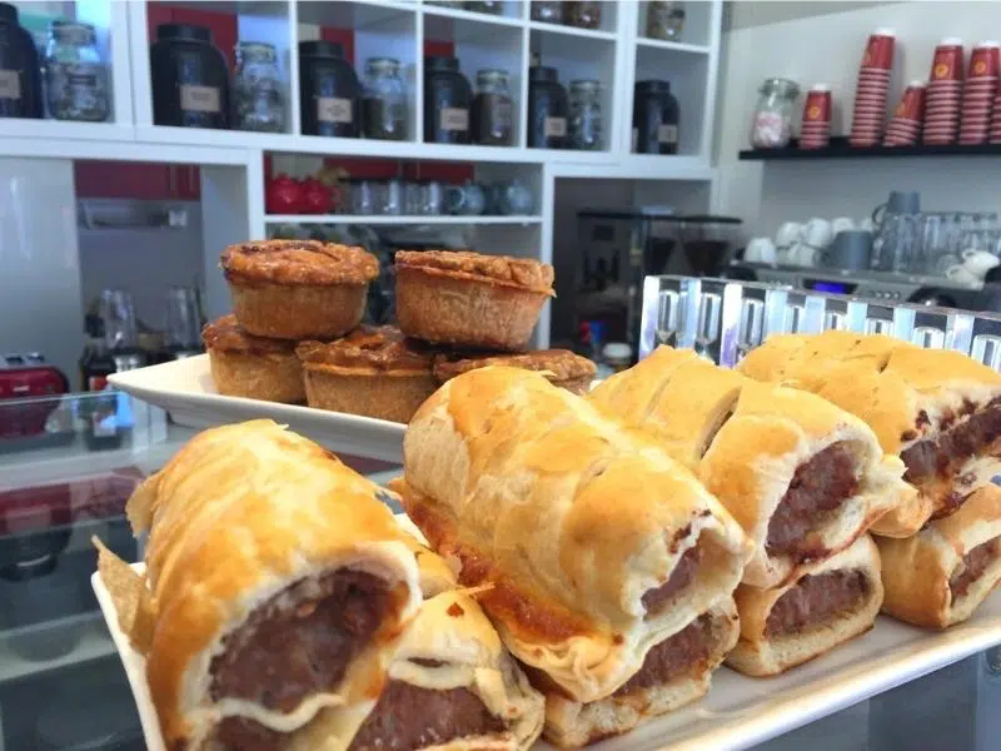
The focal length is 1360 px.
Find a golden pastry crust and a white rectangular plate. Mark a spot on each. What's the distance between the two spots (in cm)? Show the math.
Golden pastry crust: pixel (528, 361), depth ≈ 73.1 cm
White rectangular plate: pixel (220, 409), depth ≈ 77.0 cm
Offset across the image ≈ 17.5 cm
Depth offset = 77.0 − 73.1 = 3.9 cm
Straight-line distance = √(offset across the image² + depth offset²) = √(17.5² + 3.9²) = 17.9 cm
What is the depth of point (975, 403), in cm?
59.9
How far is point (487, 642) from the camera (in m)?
0.526
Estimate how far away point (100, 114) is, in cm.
105.5
